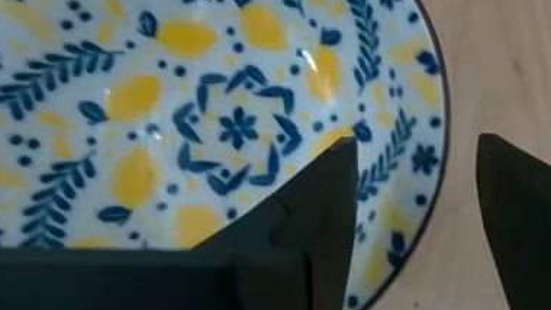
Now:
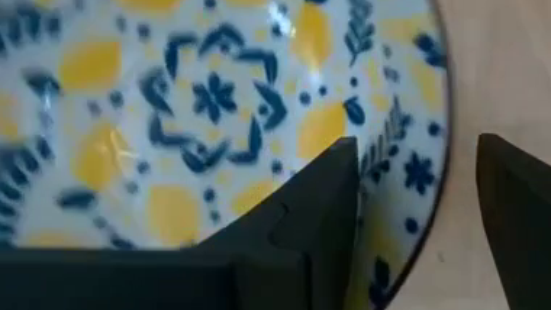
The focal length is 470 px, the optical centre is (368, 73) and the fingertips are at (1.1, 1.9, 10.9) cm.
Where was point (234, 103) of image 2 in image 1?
[255, 132]
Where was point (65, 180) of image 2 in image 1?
[105, 197]
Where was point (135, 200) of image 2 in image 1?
[164, 218]
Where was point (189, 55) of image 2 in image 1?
[218, 92]
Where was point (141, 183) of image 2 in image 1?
[170, 203]
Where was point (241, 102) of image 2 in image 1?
[261, 131]
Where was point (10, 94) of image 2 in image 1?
[67, 118]
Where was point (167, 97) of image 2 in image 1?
[196, 127]
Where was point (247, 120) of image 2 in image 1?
[266, 147]
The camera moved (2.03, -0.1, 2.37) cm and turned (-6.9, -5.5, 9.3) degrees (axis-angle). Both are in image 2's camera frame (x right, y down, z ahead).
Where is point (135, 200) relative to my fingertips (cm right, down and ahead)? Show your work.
Match in image 1: (164, 218)
Lens distortion: small
Without the rotation = (164, 218) rotated by (6.9, 5.5, -9.3) degrees = (241, 180)
Disparity in x = 241 - 135 = 106 px
Pixels from centre = 241 - 368 = -127 px
Depth = (focal length * move right - pixels from centre * move ahead) / disparity = (470 * 2.03 - (-127) * 2.37) / 106 = (954.1 - (-300.99)) / 106 = 1255.09 / 106 = 11.8 cm
Right of the camera = (x - centre x) * depth / focal length = (135 - 368) * 11.8 / 470 = -5.8 cm
Down from the camera = (y - centre y) * depth / focal length = (200 - 73) * 11.8 / 470 = 3.2 cm
From the fingertips = (right, down, depth) - fingertips = (-5.8, 3.2, 11.8) - (1.1, 1.9, 10.9) = (-6.9, 1.3, 0.9) cm
Would the fingertips close on that exact spot? no
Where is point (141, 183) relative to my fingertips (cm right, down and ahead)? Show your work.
Match in image 1: (170, 203)
Lens distortion: small
Without the rotation = (170, 203) rotated by (6.9, 5.5, -9.3) degrees = (243, 165)
Disparity in x = 243 - 141 = 102 px
Pixels from centre = 243 - 368 = -125 px
Depth = (focal length * move right - pixels from centre * move ahead) / disparity = (470 * 2.03 - (-125) * 2.37) / 102 = (954.1 - (-296.25)) / 102 = 1250.35 / 102 = 12.3 cm
Right of the camera = (x - centre x) * depth / focal length = (141 - 368) * 12.3 / 470 = -5.9 cm
Down from the camera = (y - centre y) * depth / focal length = (183 - 73) * 12.3 / 470 = 2.9 cm
From the fingertips = (right, down, depth) - fingertips = (-5.9, 2.9, 12.3) - (1.1, 1.9, 10.9) = (-7.0, 1.0, 1.4) cm
Would the fingertips close on that exact spot? no
